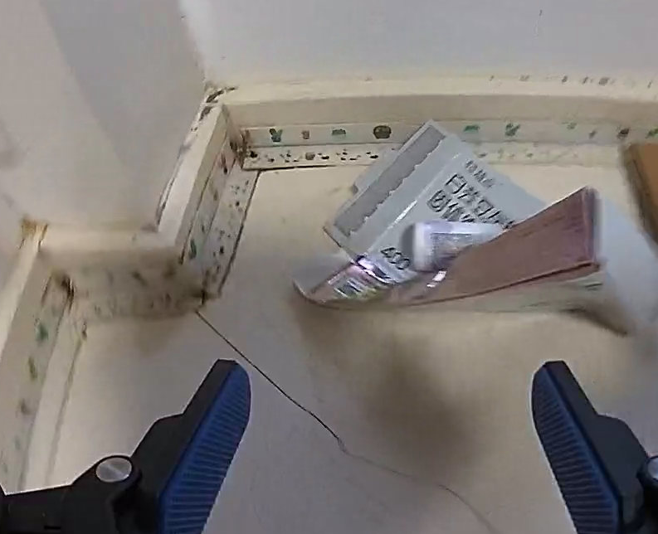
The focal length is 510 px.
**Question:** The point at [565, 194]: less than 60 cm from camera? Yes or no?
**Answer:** yes

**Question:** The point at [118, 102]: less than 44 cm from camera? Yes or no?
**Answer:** yes

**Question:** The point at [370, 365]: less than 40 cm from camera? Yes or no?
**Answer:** yes

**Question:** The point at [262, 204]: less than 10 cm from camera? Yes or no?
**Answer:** no

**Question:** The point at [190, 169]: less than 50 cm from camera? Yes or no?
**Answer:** yes

